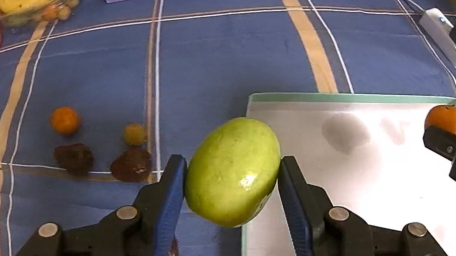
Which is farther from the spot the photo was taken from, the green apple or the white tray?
Probably the white tray.

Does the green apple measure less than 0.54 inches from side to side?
nope

